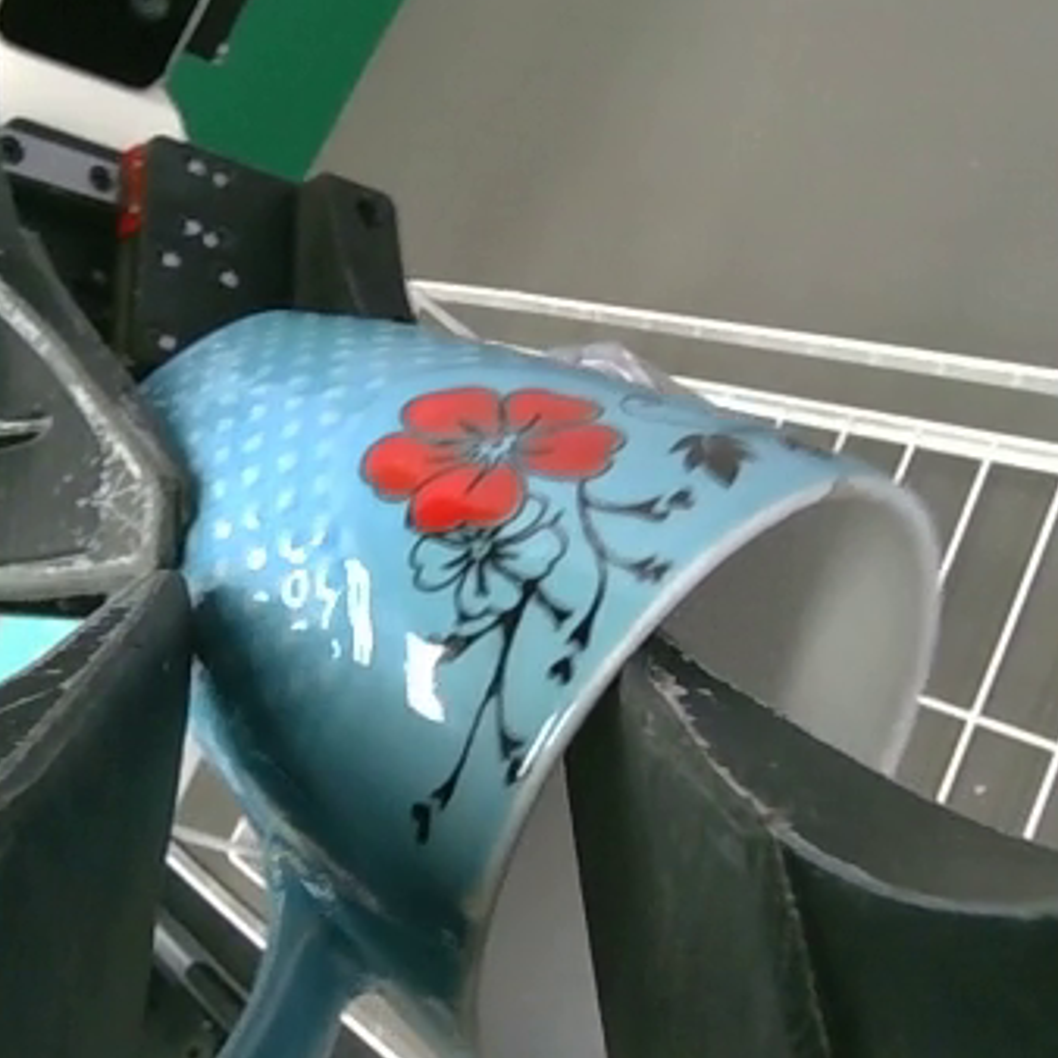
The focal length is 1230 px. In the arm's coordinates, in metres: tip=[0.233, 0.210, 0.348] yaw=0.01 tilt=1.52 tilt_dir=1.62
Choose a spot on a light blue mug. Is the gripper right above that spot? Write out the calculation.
Light blue mug: pixel (442, 530)
Where the gripper would land: (373, 596)
Gap right in the image ≈ 0.020 m
Gap up in the image ≈ -0.003 m
Image right, in the arm's axes = (cos(yaw), sin(yaw)) = (cos(0.01), sin(0.01)) = (1.000, 0.010)
Image up, in the arm's axes = (-sin(yaw), cos(yaw)) = (-0.010, 1.000)
Move = gap right × image right + gap up × image up = 0.020 × (1.000, 0.010) + (-0.003) × (-0.010, 1.000) = (0.020, -0.003) m
New position = tip + move = (0.233, 0.210) + (0.020, -0.003) = (0.253, 0.207) m
Distance to move = √(0.020² + (-0.003)²) = 0.02022 m
Lined up (within 0.02 m)? 0.02022 ≥ 0.02, so no
